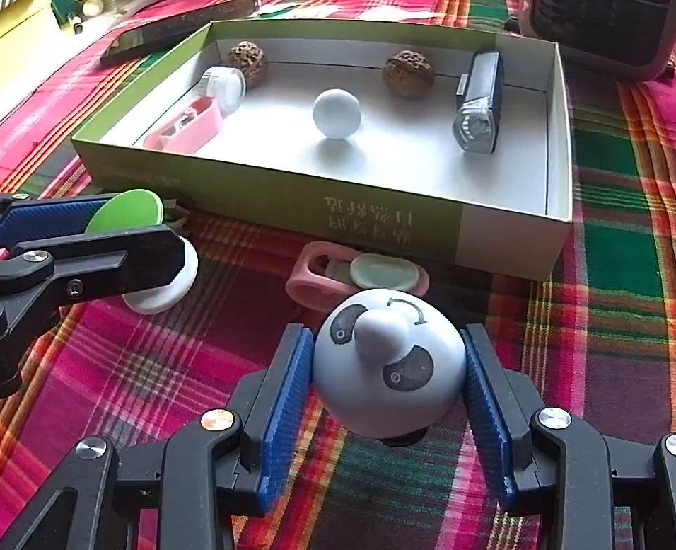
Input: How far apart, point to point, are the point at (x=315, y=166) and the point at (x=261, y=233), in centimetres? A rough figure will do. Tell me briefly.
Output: Just about 5cm.
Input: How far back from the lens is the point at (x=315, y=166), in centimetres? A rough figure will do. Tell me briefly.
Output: The camera is 21cm from the point at (x=315, y=166).
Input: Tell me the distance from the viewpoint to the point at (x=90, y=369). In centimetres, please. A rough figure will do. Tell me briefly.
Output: That's 16cm.
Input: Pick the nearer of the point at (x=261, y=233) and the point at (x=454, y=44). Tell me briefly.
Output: The point at (x=261, y=233) is closest.
